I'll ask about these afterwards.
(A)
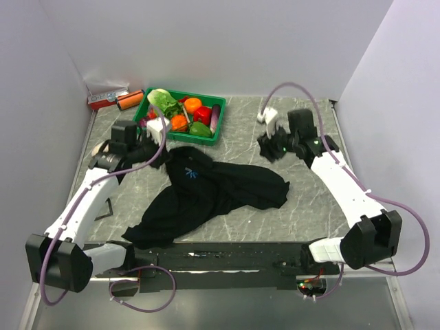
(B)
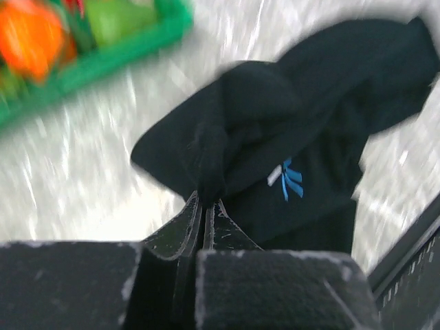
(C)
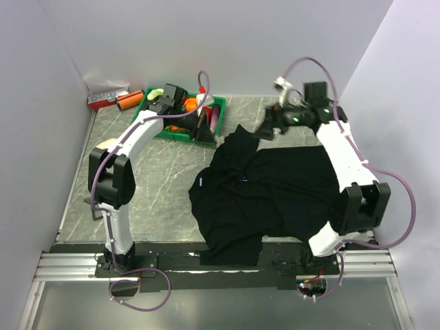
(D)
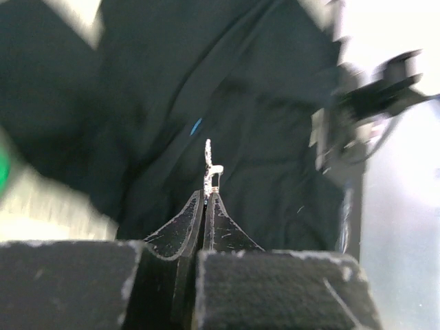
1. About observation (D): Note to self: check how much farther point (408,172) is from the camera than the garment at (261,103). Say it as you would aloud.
Twenty-four centimetres
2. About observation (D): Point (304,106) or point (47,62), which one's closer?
Point (47,62)
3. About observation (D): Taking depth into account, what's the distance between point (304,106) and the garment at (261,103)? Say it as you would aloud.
Nine centimetres
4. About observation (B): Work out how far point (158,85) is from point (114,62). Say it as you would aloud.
Seven centimetres
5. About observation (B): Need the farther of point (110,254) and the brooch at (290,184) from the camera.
The brooch at (290,184)
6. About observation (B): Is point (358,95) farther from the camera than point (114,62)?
Yes
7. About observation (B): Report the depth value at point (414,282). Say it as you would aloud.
Thirty-seven centimetres
